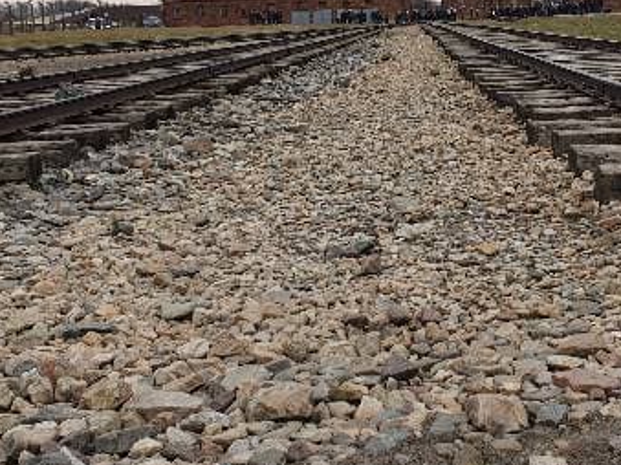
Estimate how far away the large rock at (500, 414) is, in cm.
266.5
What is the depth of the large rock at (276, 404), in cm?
274.8
